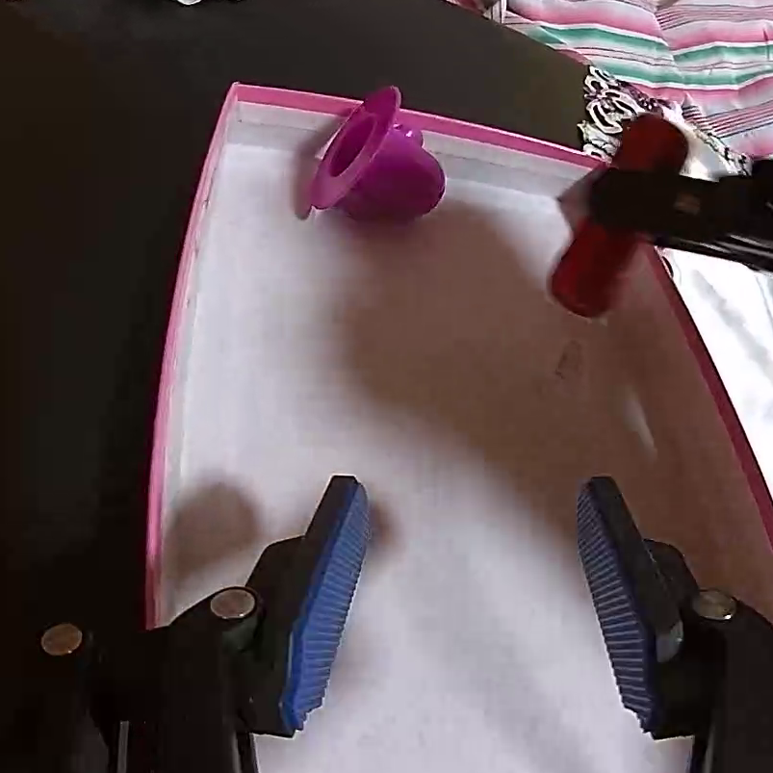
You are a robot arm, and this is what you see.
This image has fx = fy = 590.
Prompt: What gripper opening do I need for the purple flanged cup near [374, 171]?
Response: 5.0 centimetres

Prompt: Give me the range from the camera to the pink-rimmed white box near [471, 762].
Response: 12.8 centimetres

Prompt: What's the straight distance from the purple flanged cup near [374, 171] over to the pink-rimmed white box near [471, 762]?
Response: 19.6 centimetres

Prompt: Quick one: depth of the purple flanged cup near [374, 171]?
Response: 21.1 centimetres

